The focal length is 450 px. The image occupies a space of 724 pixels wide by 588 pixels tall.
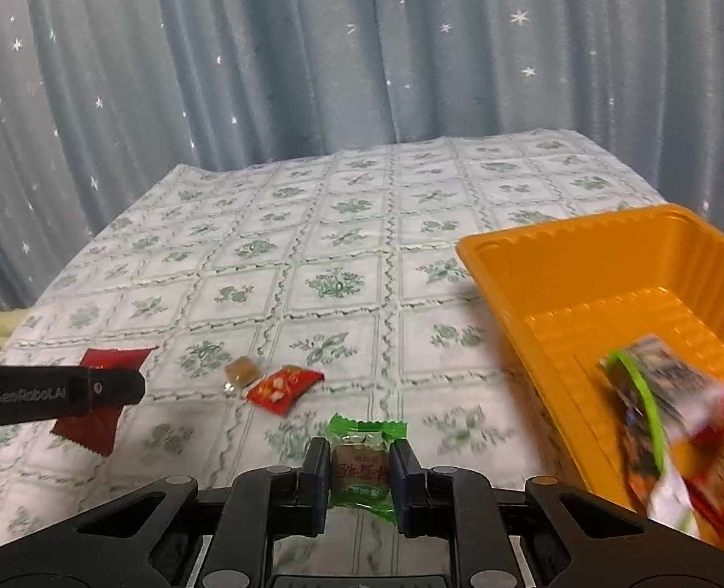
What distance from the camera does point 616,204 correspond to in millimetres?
456

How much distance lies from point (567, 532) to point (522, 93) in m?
0.83

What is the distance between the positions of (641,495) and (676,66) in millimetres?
904

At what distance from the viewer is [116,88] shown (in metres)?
0.77

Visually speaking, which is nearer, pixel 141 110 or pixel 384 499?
pixel 384 499

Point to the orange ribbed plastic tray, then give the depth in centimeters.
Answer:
[574,261], 32.1 centimeters

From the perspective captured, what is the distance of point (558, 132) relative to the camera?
2.373 ft

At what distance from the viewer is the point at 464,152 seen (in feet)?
2.22

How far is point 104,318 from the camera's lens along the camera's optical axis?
45.2 cm

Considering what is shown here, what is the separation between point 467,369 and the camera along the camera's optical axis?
300 mm

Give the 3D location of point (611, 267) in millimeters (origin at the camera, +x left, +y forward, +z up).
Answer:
(-197, 325, 25)

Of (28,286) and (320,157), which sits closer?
(320,157)

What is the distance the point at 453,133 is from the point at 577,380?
2.189ft

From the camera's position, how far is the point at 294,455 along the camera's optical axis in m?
0.26

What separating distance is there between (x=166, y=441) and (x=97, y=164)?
0.83 meters

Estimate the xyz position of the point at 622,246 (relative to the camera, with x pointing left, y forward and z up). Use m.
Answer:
(-0.206, 0.320, 0.042)

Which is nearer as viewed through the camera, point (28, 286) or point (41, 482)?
point (41, 482)

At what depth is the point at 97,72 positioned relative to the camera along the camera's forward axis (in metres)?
0.75
